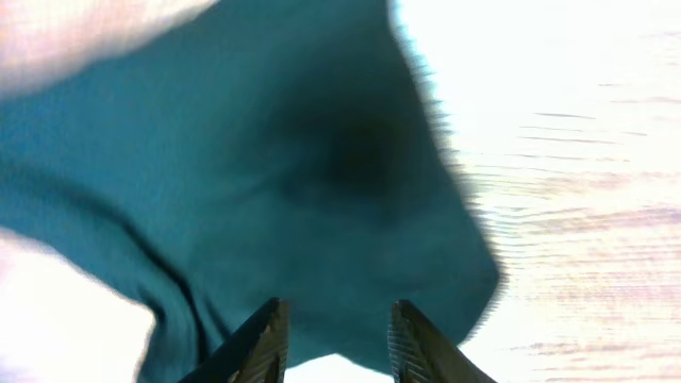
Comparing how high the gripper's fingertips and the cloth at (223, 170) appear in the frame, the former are lower.
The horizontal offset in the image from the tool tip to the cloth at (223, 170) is 6.6 cm to the left.
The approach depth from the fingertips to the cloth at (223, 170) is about 11.2 cm.
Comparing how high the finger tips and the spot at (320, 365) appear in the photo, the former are higher.
